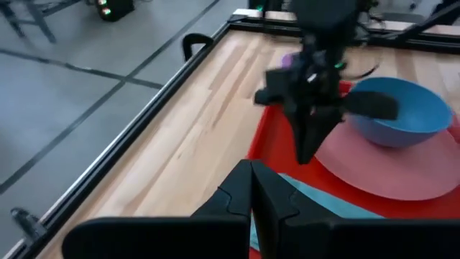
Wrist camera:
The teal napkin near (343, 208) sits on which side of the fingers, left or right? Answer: From what I can see, right.
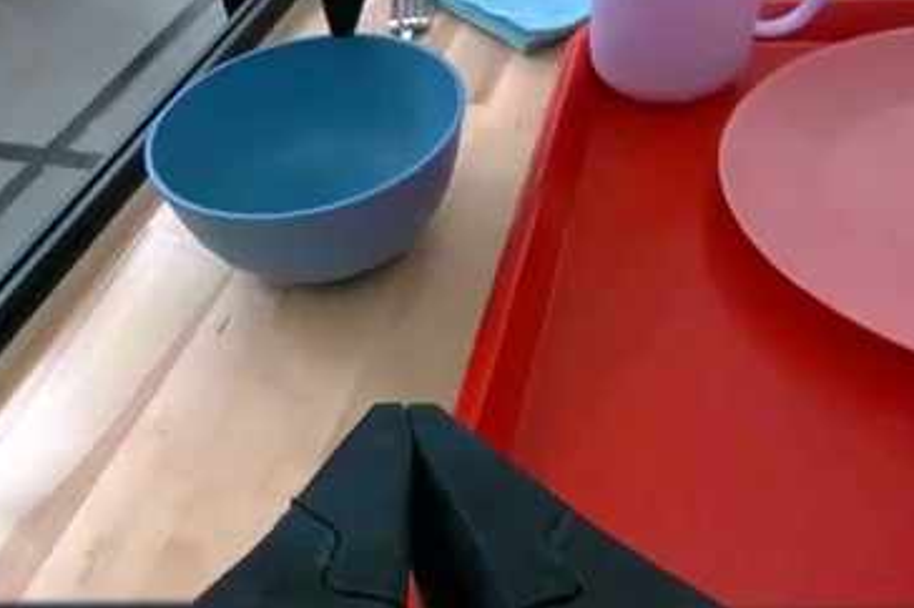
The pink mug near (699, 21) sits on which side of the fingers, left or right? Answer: From what I can see, right.
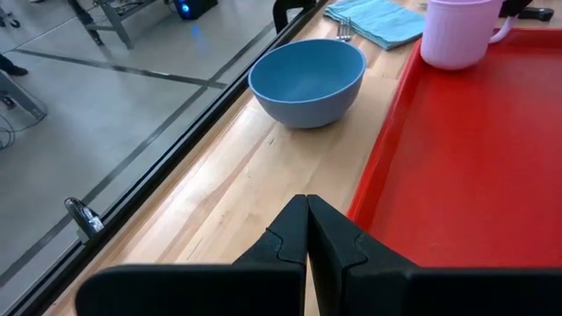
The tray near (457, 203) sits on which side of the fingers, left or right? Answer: From what I can see, right.
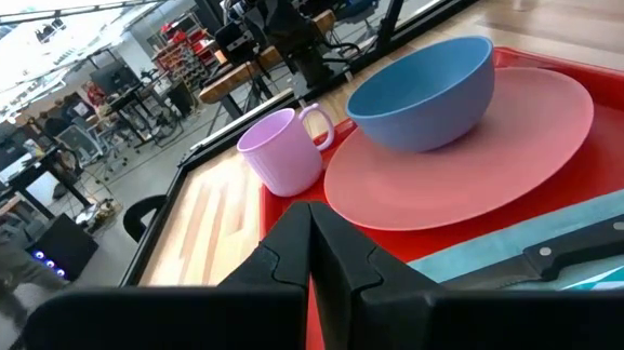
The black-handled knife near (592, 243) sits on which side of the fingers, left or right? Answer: From what I can see, right.
